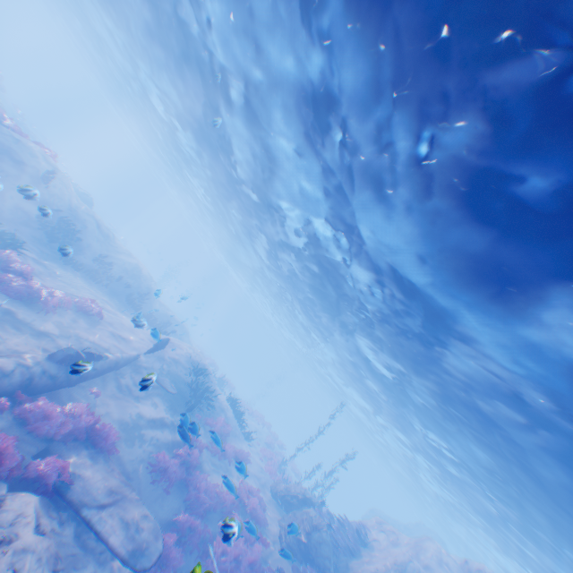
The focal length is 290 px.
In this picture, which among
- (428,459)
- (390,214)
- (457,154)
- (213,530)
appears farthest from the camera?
(428,459)

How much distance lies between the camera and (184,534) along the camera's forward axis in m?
10.8

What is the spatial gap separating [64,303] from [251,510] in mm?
13353

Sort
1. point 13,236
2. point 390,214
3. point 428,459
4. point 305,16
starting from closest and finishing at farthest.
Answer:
1. point 305,16
2. point 390,214
3. point 13,236
4. point 428,459

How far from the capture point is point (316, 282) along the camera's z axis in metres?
21.0

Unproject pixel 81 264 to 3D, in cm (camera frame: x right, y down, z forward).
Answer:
(-1294, -139, 1812)

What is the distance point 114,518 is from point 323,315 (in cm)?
1917

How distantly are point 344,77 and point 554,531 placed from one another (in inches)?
901

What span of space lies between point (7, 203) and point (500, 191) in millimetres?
21762

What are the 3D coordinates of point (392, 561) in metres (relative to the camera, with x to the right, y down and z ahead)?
(5.17, 13.41, 13.95)

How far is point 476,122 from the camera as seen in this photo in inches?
241

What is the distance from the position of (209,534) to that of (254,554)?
192 cm

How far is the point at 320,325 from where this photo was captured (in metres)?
27.7

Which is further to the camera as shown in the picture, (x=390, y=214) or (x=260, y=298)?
(x=260, y=298)

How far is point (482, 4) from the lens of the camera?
494 cm

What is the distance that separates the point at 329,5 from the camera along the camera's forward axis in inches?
283

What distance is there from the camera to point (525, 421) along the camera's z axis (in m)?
11.0

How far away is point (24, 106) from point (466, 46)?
72885 millimetres

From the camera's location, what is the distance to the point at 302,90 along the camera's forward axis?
988 centimetres

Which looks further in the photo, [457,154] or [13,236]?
[13,236]

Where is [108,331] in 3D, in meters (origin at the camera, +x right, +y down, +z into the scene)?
(-8.98, 2.28, 14.47)

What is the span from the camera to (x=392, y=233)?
418 inches

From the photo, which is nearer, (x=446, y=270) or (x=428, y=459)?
(x=446, y=270)
